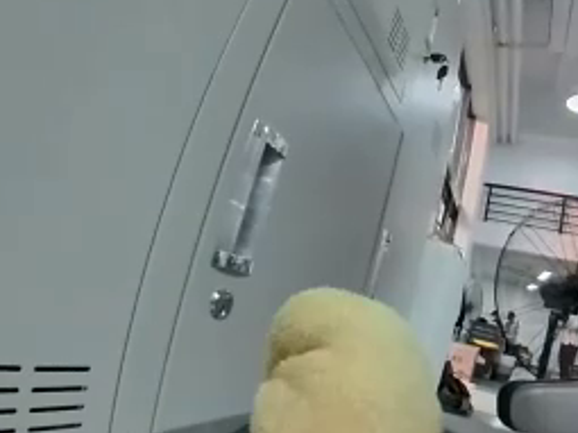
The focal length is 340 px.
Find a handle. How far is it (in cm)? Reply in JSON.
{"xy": [248, 209], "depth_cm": 24.1}
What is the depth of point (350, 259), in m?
0.407
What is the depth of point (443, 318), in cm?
83.5
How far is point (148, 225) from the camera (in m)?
0.173
